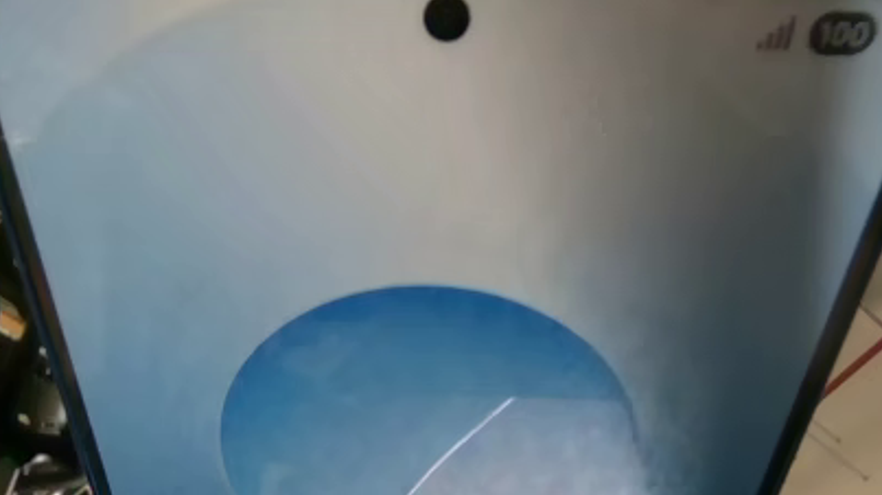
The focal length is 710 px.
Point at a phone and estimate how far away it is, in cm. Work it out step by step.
Pixel: (449, 196)
Opposite edges: (34, 318), (846, 328)
Size in the image = sqrt((846 - 34)^2 + (328 - 318)^2) = 812 px
Physical size: about 8.1 cm
Depth = focal length * physical size / size in the image = 710 * 8.1 / 812 = 7.1 cm
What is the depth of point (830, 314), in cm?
6.8
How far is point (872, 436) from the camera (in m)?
3.053
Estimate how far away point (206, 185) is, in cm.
6.6
